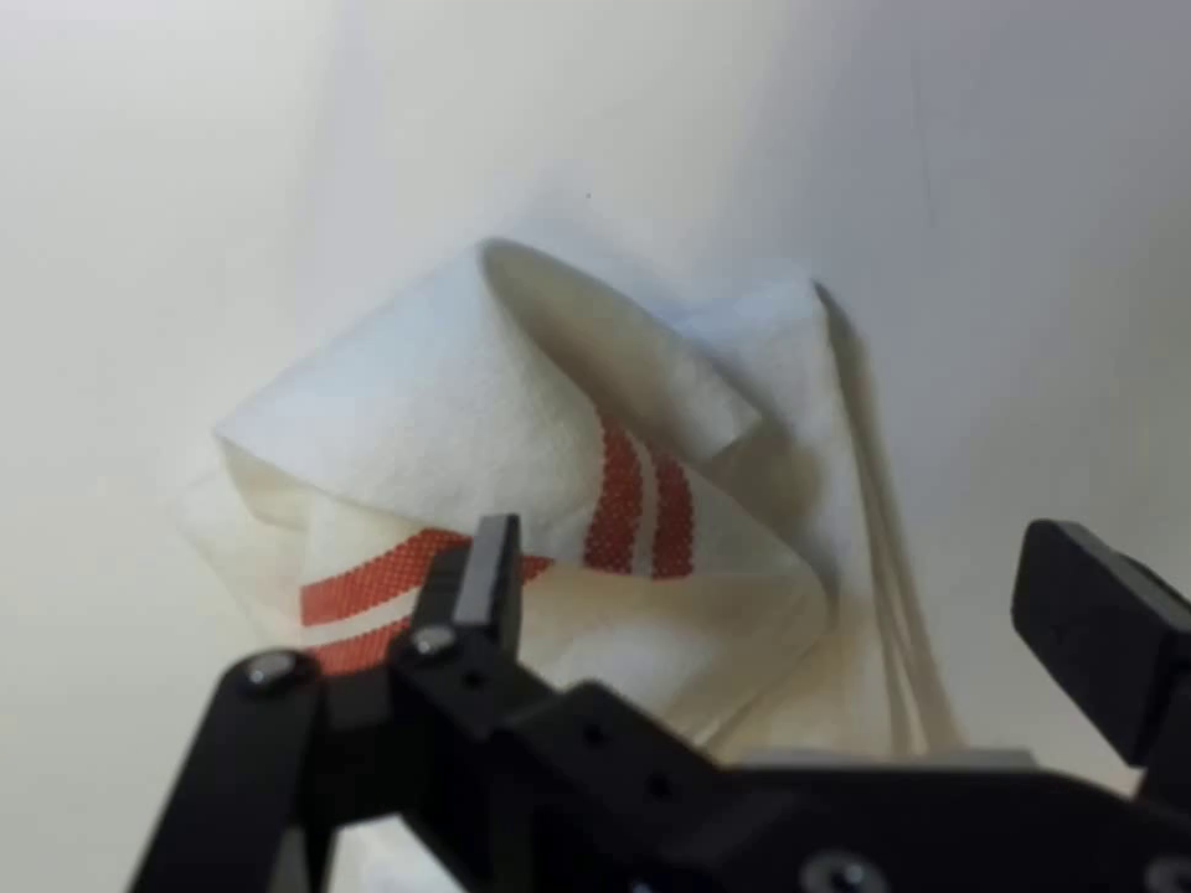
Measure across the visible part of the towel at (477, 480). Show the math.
Actual size ≈ 15.3 cm
Edges: (218, 446), (868, 533)
Apparent size = √((868 − 218)² + (533 − 446)²) = 656 px
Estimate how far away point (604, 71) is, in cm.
21.0
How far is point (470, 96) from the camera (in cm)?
21.6
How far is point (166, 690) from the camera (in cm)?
27.5
